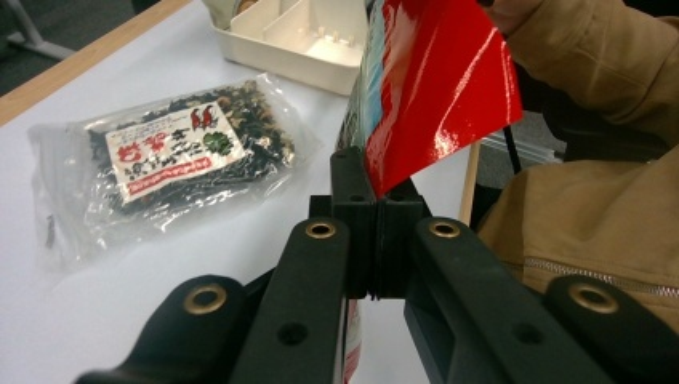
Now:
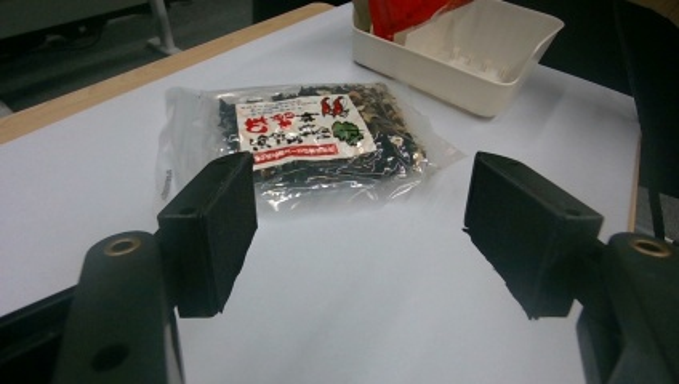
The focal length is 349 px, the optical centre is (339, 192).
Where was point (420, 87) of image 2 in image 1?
[289, 76]
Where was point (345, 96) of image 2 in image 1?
[213, 104]
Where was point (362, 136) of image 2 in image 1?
[232, 144]
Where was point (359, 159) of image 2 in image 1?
[231, 167]
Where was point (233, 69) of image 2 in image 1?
[99, 90]
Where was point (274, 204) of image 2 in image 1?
[160, 227]
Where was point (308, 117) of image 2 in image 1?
[179, 134]
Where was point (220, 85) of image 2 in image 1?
[88, 111]
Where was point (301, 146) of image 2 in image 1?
[176, 166]
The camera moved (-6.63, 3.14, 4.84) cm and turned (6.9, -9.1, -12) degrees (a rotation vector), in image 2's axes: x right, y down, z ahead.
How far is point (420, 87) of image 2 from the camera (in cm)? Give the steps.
Same point in image 1: (289, 76)
Lens distortion: small
With the camera's turn undone = (289, 76) rotated by (-6.9, 9.1, 12) degrees = (365, 120)
Disparity in x = 365 - 420 = -55 px
Pixels from centre = 365 - 339 = 26 px
Depth = (focal length * move right - pixels from centre * move ahead) / disparity = (349 * (-6.63) - 26 * 4.84) / (-55) = (-2313.87 - 125.84) / (-55) = -2439.71 / (-55) = 44.4 cm
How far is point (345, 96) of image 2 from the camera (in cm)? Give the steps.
Same point in image 1: (213, 104)
Lens distortion: small
With the camera's turn undone = (213, 104) rotated by (-6.9, 9.1, 12) degrees = (290, 133)
Disparity in x = 290 - 345 = -55 px
Pixels from centre = 290 - 339 = -49 px
Depth = (focal length * move right - pixels from centre * move ahead) / disparity = (349 * (-6.63) - (-49) * 4.84) / (-55) = (-2313.87 - (-237.16)) / (-55) = -2076.71 / (-55) = 37.8 cm
